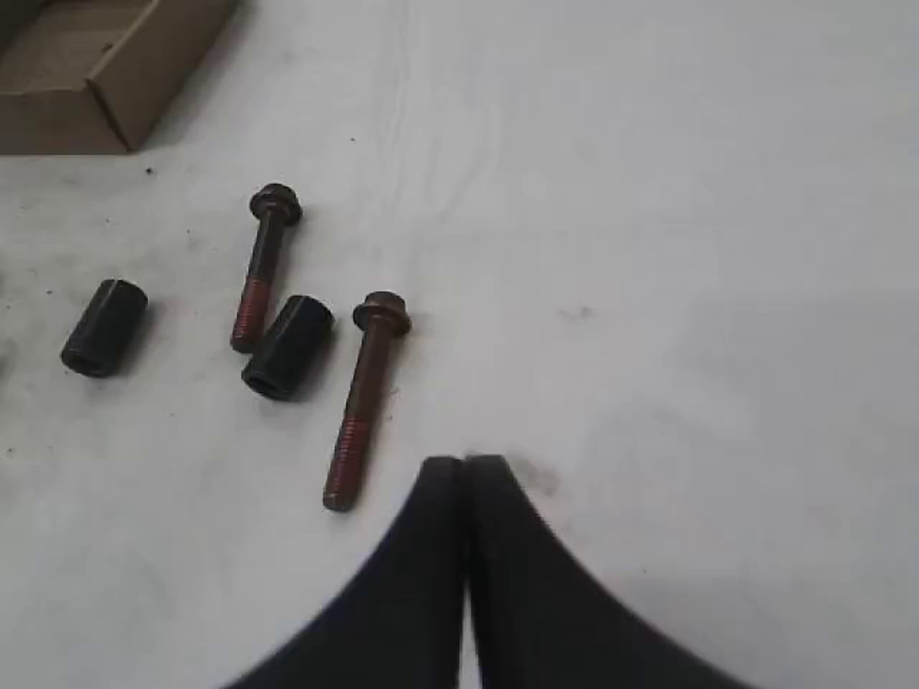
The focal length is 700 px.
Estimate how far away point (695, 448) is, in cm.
20.2
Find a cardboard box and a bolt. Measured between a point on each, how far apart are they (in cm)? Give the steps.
Cardboard box: pixel (94, 71), depth: about 30.5 cm
Bolt: pixel (381, 316), depth: about 23.6 cm
Offset across the image: about 16.8 cm
Depth offset = 30.5 - 23.6 = 6.9 cm
Total distance = sqrt(offset across the image^2 + depth offset^2) = sqrt(16.8^2 + 6.9^2) = 18.2 cm
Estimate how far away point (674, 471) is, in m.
0.20
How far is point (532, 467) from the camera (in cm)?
20.6
